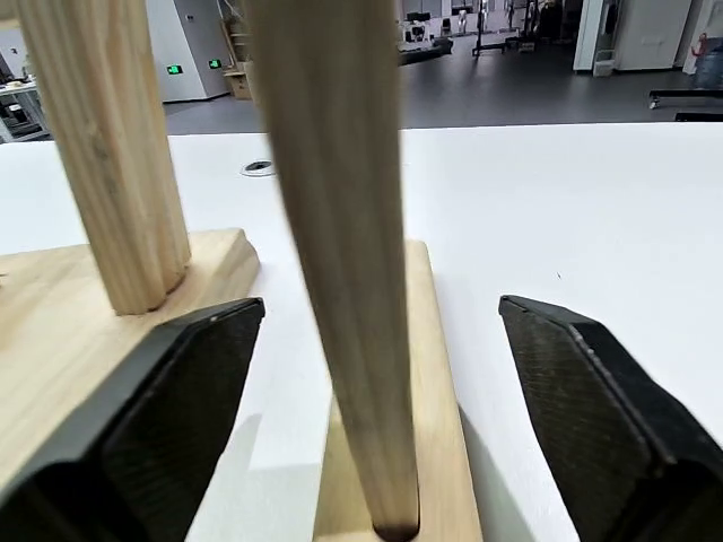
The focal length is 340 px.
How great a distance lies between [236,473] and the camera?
0.357ft

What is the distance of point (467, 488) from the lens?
0.08 meters

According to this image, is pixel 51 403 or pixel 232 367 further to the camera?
pixel 51 403

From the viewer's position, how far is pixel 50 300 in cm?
15.1

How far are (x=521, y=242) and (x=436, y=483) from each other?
0.502 ft

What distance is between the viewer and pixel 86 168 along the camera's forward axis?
10.7 centimetres

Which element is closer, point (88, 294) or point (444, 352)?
point (444, 352)

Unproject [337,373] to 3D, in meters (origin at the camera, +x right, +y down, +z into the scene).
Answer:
(-0.005, 0.012, 0.048)

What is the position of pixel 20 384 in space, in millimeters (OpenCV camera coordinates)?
(-117, 32, 112)

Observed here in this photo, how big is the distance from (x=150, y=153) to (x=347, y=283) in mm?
124

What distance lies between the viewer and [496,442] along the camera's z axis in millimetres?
108

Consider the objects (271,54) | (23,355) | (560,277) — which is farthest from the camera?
(560,277)

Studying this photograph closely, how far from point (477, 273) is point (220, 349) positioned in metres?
0.14

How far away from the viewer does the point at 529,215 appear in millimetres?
219

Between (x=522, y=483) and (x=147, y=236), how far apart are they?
5.81 inches

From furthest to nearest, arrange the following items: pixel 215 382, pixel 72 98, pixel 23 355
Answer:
1. pixel 23 355
2. pixel 72 98
3. pixel 215 382

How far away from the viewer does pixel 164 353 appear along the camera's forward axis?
6.2 cm

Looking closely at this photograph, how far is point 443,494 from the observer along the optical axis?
0.08 metres

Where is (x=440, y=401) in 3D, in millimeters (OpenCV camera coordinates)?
(19, 32, 97)

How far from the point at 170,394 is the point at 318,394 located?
73 millimetres

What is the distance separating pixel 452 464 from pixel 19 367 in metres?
0.15

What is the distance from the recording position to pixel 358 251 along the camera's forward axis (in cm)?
3.7
